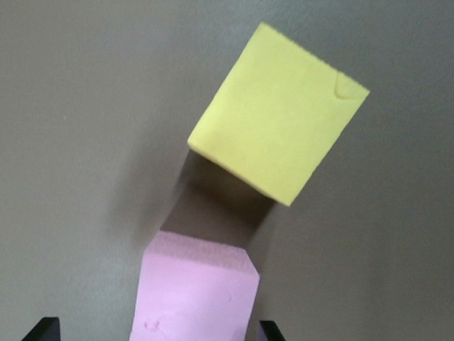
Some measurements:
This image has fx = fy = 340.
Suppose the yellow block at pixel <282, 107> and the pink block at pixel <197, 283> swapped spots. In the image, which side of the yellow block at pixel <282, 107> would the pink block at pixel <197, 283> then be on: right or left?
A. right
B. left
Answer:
A.
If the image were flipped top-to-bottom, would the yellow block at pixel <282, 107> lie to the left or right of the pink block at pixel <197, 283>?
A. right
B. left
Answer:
A.
